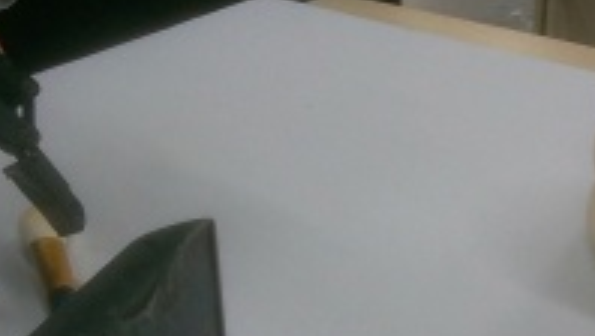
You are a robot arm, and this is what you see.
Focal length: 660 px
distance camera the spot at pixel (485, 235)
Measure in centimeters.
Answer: 31.8 centimeters
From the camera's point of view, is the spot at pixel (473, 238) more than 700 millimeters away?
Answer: no
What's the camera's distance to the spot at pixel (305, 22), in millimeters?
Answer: 627 millimeters
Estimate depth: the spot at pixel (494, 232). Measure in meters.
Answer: 0.320 meters
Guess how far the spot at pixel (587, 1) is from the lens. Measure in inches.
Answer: 66.8 inches
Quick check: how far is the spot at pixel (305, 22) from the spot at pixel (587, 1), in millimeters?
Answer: 1358 millimeters
